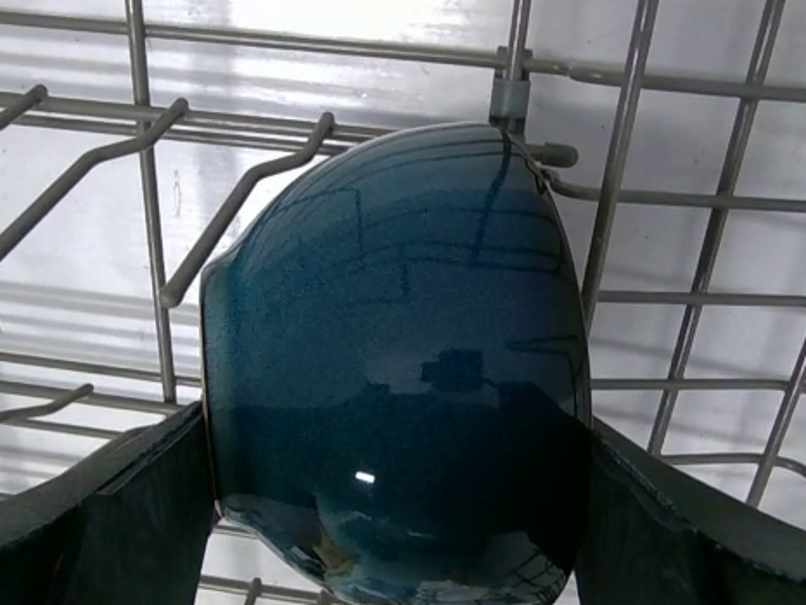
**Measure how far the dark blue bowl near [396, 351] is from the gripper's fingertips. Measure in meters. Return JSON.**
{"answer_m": 0.033}

